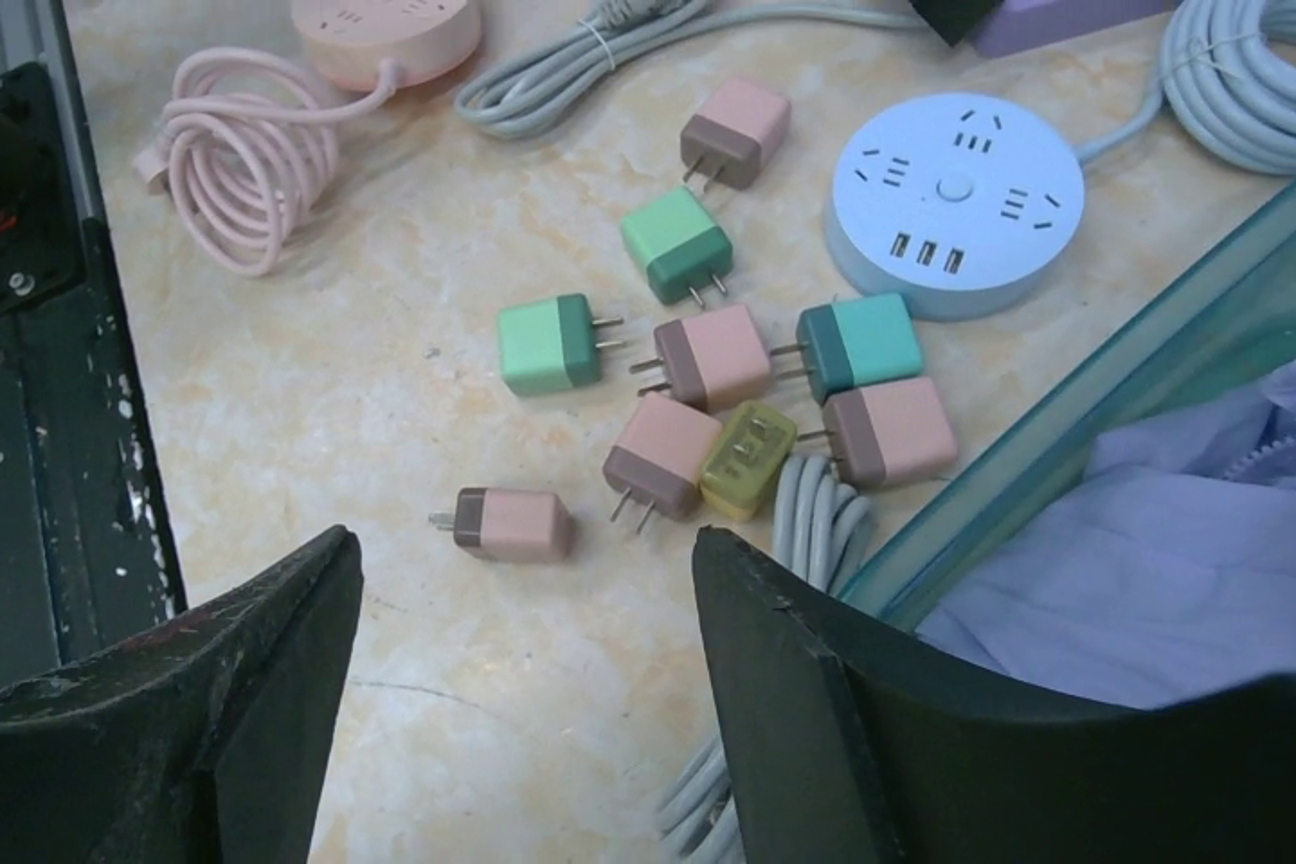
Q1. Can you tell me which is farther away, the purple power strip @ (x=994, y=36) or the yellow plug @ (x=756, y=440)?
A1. The purple power strip

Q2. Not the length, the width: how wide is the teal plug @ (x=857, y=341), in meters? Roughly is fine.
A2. 0.05 meters

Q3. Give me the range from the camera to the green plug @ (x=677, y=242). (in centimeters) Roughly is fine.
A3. 38 centimeters

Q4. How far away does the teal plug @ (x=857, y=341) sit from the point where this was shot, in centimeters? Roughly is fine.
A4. 34 centimeters

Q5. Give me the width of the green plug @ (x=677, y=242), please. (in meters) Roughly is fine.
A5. 0.04 meters

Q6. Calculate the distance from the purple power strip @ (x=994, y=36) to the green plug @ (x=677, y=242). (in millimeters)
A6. 200 millimeters

